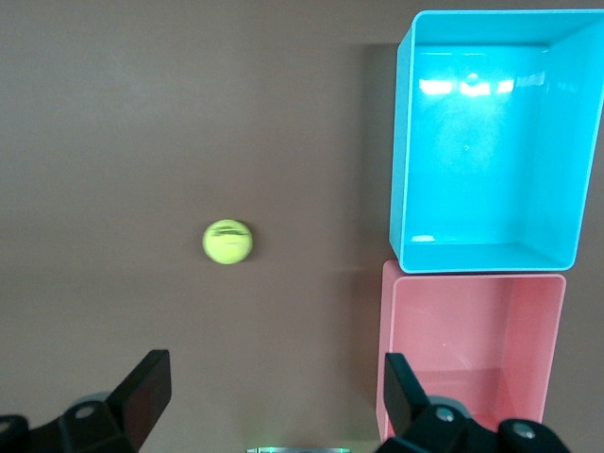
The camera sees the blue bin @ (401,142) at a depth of 484 millimetres.
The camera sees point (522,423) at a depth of 98 millimetres.
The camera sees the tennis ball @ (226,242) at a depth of 535 millimetres.
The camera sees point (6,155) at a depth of 540 millimetres.
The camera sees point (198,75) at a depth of 519 millimetres.
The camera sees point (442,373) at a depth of 643 millimetres.
